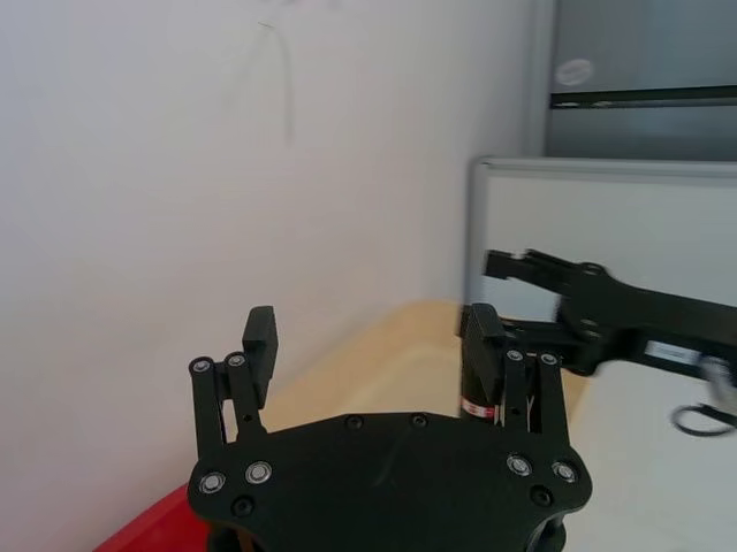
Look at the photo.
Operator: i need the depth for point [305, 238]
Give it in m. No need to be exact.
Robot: 0.53 m
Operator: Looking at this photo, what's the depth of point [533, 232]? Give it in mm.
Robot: 835 mm
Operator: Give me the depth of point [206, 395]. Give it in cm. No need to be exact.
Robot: 14 cm
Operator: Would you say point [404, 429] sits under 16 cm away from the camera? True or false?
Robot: true
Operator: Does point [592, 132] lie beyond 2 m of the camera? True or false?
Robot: false
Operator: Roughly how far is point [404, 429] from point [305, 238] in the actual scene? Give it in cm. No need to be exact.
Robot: 44 cm
